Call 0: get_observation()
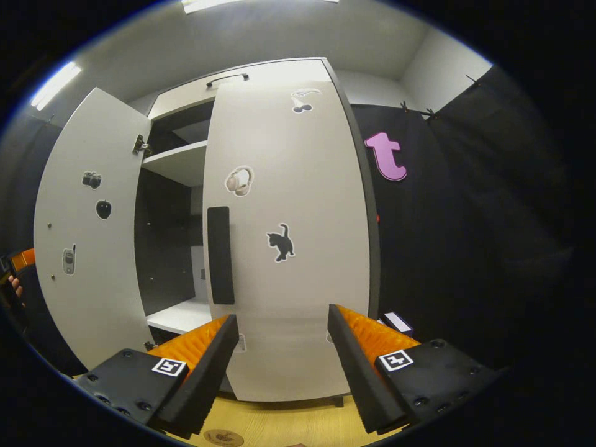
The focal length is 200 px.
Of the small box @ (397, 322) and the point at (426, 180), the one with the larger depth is the point at (426, 180).
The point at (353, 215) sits 29 cm from the camera.
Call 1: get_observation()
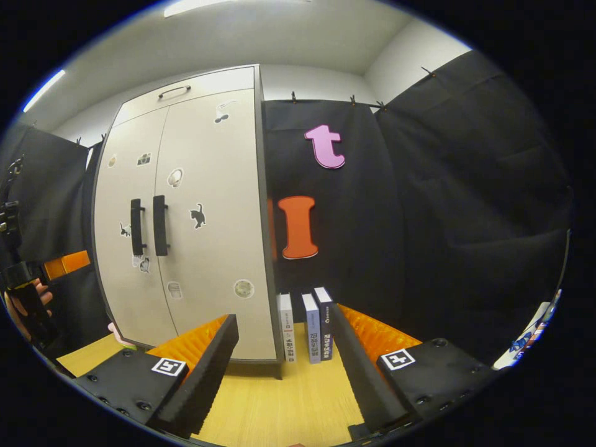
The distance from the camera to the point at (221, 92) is 41 cm.
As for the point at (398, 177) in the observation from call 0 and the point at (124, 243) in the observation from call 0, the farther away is the point at (398, 177) in the observation from call 0.
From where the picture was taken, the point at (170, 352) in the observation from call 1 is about 7 cm away.
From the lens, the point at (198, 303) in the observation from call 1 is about 36 cm away.
